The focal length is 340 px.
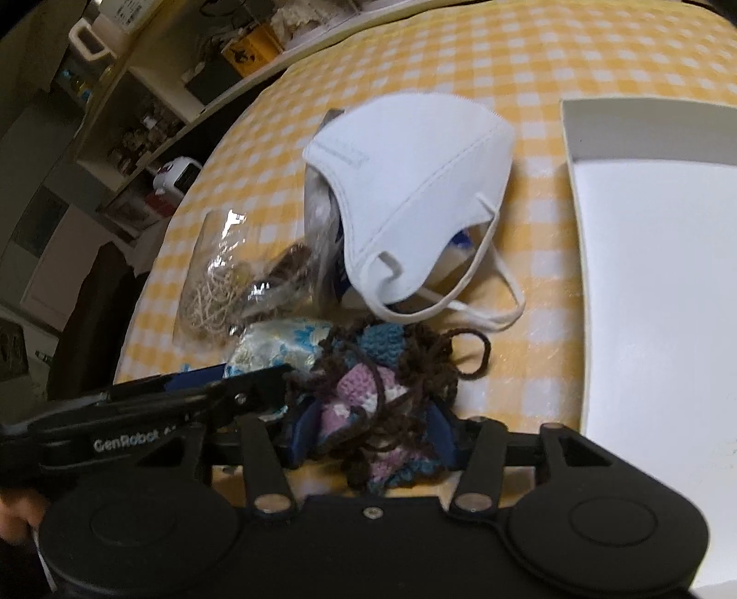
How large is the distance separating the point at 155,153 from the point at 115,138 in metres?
0.420

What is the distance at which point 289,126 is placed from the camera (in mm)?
367

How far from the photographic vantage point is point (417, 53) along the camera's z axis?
0.316 metres

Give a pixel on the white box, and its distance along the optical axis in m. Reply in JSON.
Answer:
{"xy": [645, 277], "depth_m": 0.143}

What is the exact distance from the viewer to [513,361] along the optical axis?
17.0cm

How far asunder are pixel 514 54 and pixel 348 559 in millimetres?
396

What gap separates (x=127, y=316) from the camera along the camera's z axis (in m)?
0.641

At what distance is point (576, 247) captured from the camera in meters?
0.176

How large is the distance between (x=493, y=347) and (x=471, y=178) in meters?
0.092

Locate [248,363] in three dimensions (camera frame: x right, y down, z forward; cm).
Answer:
(-6.7, 2.3, 16.9)

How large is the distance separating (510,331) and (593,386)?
0.055 metres

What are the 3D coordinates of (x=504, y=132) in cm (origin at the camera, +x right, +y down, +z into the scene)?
(8.1, -11.9, 18.3)

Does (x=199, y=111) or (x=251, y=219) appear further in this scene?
(x=199, y=111)

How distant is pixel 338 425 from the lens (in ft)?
0.413

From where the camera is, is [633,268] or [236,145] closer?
[633,268]

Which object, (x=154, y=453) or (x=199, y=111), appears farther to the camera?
(x=199, y=111)

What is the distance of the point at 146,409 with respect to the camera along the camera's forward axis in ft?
0.341

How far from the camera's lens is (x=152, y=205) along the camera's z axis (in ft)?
3.727
